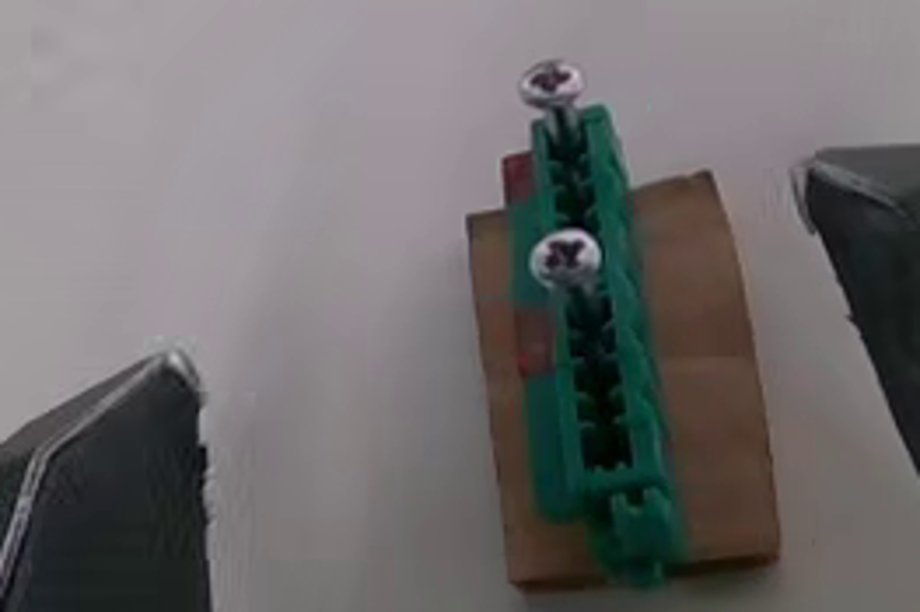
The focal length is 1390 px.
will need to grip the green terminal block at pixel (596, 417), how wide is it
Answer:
approximately 0.4 in
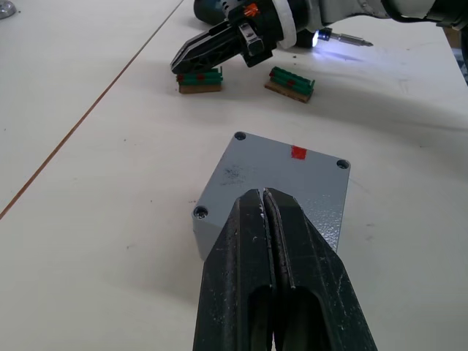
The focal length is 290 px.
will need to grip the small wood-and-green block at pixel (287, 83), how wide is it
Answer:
approximately 0.9 in
